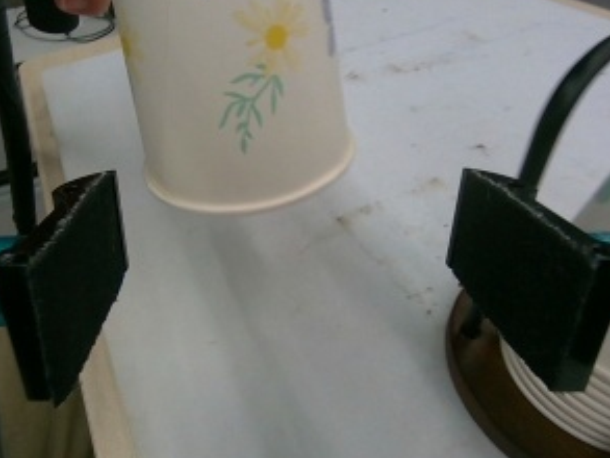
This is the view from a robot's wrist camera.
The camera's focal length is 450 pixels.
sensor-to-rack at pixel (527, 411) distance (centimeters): 18.0
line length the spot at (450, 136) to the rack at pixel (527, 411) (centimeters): 19.8
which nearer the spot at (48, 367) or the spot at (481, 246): spot at (48, 367)
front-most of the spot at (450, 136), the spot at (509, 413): spot at (509, 413)
